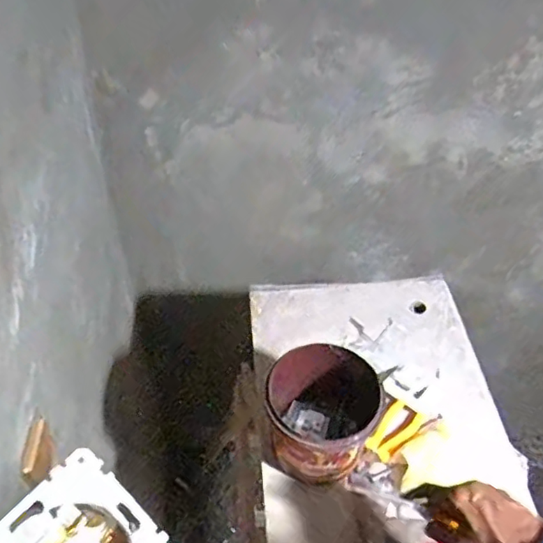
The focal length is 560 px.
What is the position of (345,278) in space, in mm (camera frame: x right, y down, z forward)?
(218, 22, 1647)

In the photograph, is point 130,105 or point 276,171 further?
point 276,171

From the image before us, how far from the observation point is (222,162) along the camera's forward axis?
1306 mm

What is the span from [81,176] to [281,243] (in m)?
0.61

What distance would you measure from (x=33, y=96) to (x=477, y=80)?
2.887 feet

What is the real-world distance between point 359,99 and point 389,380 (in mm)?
613

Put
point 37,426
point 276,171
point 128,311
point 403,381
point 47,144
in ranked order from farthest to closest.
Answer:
point 128,311, point 276,171, point 403,381, point 47,144, point 37,426

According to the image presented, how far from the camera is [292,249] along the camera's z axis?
1.54m

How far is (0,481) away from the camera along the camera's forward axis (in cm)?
67.3

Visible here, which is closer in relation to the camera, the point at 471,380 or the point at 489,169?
the point at 471,380

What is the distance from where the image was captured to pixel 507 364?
7.258 ft

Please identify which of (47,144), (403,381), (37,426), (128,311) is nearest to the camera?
(37,426)

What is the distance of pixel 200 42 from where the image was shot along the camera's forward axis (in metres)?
1.08

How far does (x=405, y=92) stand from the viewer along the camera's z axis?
120.1cm

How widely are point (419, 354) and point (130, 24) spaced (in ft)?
2.67

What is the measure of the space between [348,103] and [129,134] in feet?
1.58

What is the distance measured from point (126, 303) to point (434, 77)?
925 mm

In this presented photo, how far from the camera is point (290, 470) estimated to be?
2.745 feet

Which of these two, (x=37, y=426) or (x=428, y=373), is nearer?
(x=37, y=426)

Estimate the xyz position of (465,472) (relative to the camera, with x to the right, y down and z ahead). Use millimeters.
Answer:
(296, 307, 849)

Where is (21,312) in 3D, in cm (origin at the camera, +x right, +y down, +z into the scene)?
(-33.1, 5.4, 73.9)

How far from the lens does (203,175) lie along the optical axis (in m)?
1.33

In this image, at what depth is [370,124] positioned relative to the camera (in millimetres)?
1262
